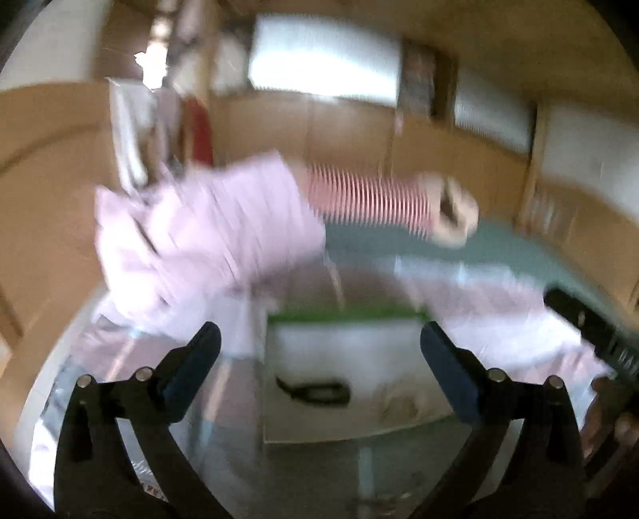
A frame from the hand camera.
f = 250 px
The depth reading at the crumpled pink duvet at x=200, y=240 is 449 mm.
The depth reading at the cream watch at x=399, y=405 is 289 mm.
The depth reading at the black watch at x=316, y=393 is 296 mm.
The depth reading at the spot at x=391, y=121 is 990 mm.
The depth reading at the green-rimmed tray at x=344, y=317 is 379 mm.
